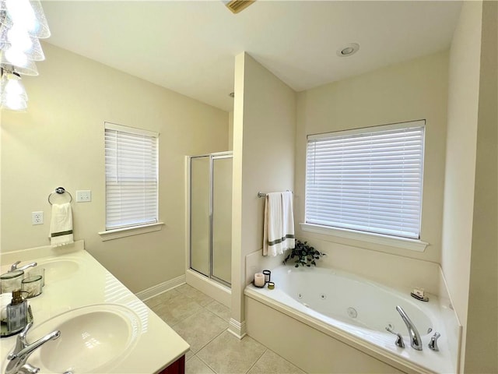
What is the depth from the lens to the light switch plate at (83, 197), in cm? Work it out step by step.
Edges: (75, 196), (91, 196)
Real span parallel to the image plane: about 15.4 cm
Span in pixels = 91 - 75 = 16 px
Focal length: about 200 px
Distance = focal length * real span / span in pixels = 200 * 15.4 / 16 = 192.5 cm
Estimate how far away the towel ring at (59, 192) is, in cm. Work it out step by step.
Edges: (47, 197), (72, 197)
Real span parallel to the image plane: about 21.8 cm
Span in pixels = 72 - 47 = 25 px
Distance = focal length * real span / span in pixels = 200 * 21.8 / 25 = 174.4 cm
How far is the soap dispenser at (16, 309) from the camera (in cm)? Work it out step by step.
Edges: (17, 290), (16, 333)
Real span parallel to the image plane: about 19.3 cm
Span in pixels = sqrt((17 - 16)^2 + (333 - 290)^2) = 43 px
Distance = focal length * real span / span in pixels = 200 * 19.3 / 43 = 89.8 cm
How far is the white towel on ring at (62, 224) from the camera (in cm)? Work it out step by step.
Edges: (60, 203), (61, 245)
Real span parallel to the image plane: about 36.8 cm
Span in pixels = sqrt((61 - 60)^2 + (245 - 203)^2) = 42 px
Distance = focal length * real span / span in pixels = 200 * 36.8 / 42 = 175.2 cm
